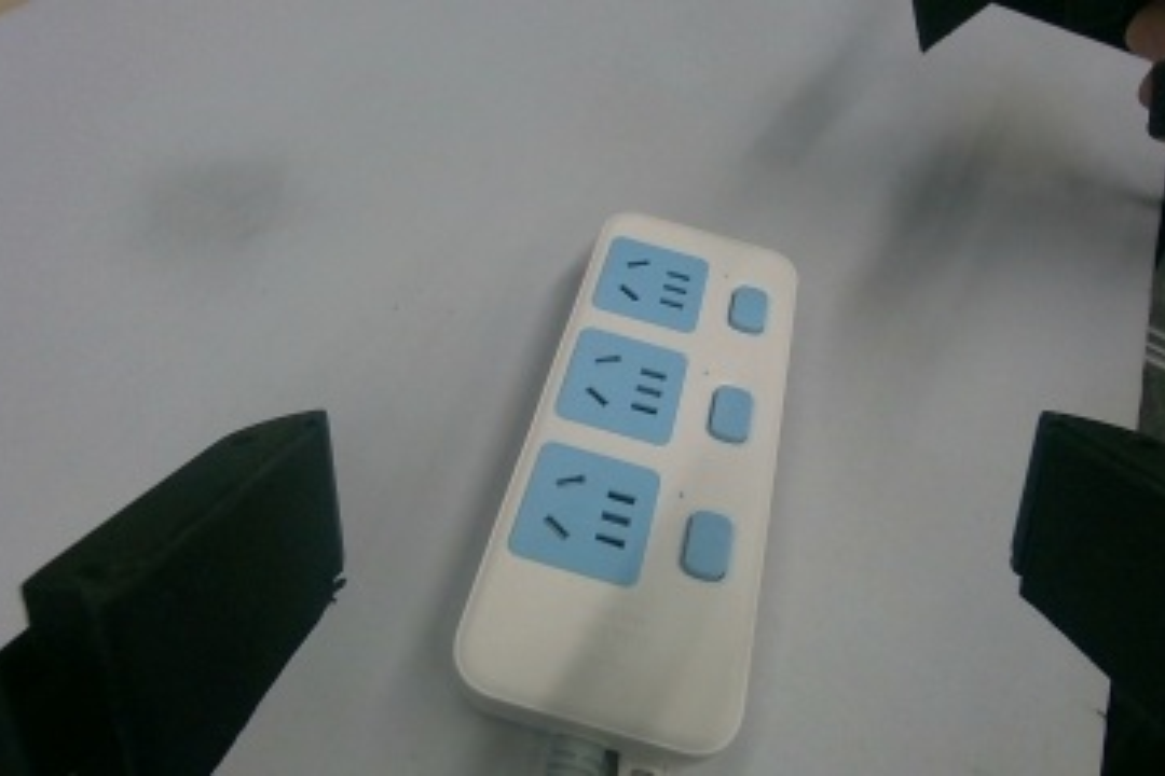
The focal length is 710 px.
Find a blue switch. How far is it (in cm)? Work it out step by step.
Pixel: (710, 538)
Edge pixels: (702, 580), (713, 513)
Apparent size = sqrt((713 - 702)^2 + (580 - 513)^2) = 68 px
Physical size ≈ 1.8 cm
Depth = focal length * physical size / apparent size = 710 * 1.8 / 68 = 18.8 cm
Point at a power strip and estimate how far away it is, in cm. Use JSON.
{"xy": [603, 641], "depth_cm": 17.0}
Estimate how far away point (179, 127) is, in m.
0.29
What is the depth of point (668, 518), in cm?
18.9
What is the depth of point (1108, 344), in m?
0.29
